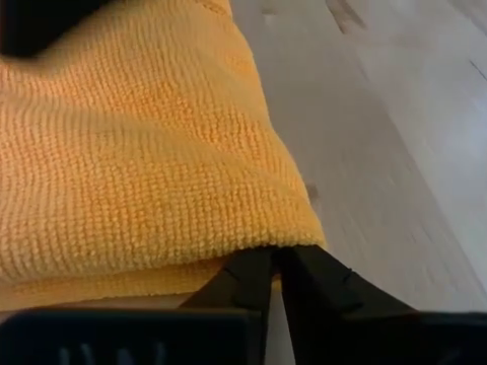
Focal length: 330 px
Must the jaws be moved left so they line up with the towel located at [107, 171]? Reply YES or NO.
YES
